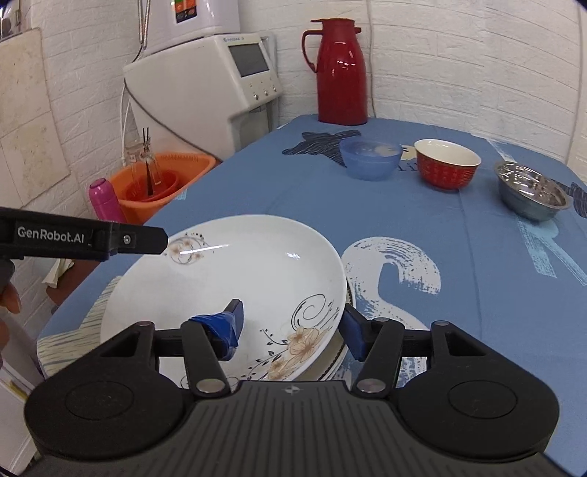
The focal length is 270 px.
the white flowered plate at column 239, row 272 depth estimate (cm):
19
pixel column 177, row 53 depth estimate (cm):
56
pixel column 255, row 11 depth estimate (cm):
63
